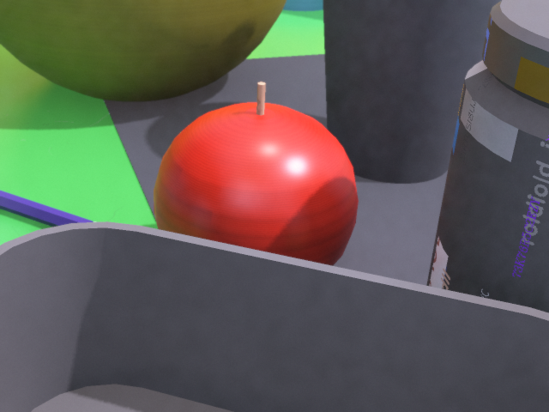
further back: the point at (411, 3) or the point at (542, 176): the point at (411, 3)
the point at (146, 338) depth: 20.9 cm
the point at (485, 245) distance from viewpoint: 19.2 cm
